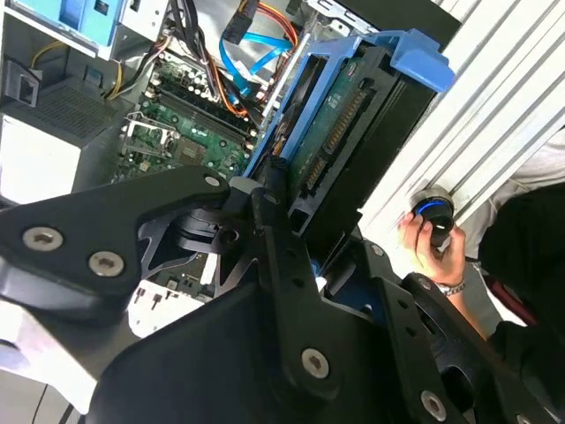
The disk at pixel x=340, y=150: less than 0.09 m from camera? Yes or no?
No.
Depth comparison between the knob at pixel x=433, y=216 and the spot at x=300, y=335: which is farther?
That's the knob at pixel x=433, y=216.
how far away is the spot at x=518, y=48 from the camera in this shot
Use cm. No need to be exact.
Approximately 44 cm.
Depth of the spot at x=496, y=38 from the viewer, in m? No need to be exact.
Close to 0.43 m.
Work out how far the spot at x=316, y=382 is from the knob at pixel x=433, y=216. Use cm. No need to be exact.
52 cm
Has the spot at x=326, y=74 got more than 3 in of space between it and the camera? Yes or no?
Yes.
